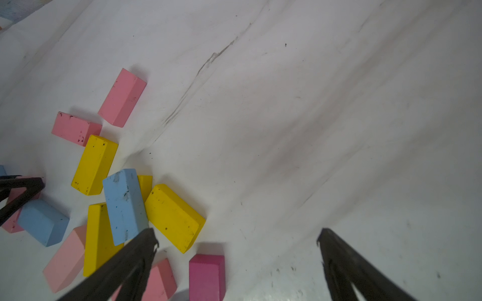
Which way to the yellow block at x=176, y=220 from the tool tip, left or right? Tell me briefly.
Should be left.
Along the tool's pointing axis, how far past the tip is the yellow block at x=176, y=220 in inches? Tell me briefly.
About 1.9in.
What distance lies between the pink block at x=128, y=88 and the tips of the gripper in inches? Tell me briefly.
Around 7.7in to the pink block at x=128, y=88.
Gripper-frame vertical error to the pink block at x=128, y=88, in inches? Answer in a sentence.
It's 2.1in up.
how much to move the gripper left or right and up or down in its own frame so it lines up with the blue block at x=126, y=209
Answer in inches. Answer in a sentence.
Shift 4.0in to the left and 1.3in down.
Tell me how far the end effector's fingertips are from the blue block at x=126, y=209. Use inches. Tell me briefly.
Around 4.7in, I'd say.
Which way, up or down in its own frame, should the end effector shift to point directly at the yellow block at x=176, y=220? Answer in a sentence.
Move the gripper down.
